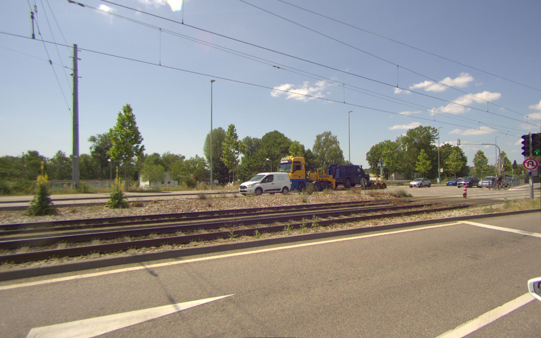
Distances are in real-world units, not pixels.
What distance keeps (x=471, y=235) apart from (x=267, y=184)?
51.4 feet

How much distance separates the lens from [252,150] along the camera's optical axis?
68.6 meters

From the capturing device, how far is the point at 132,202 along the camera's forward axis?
42.9 feet

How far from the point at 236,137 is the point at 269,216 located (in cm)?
2634

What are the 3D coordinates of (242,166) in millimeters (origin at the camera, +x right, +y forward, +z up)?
(-7490, 69682, 981)

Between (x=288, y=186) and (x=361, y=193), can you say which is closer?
(x=361, y=193)

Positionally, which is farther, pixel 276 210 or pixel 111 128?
pixel 111 128

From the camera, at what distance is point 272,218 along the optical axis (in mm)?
9845

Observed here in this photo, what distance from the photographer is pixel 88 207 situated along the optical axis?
1142cm

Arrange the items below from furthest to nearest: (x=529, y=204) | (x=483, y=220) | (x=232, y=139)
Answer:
(x=232, y=139) > (x=529, y=204) > (x=483, y=220)

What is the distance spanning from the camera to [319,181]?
32.5 m

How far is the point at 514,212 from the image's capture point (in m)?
10.4

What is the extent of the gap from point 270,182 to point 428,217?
13548mm

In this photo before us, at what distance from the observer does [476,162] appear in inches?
2923

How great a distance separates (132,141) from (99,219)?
1987 centimetres

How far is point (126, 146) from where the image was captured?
26.2 meters

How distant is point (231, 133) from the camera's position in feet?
116

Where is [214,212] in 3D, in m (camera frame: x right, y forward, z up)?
(-2.46, 11.76, -1.69)

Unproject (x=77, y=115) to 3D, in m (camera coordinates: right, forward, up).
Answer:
(-16.90, 23.98, 4.58)

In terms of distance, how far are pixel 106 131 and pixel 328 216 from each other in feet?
79.9

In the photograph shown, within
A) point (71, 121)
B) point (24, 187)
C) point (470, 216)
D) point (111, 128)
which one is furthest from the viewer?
point (111, 128)

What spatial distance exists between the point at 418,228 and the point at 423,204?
28.3 feet

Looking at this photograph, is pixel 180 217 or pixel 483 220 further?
pixel 180 217
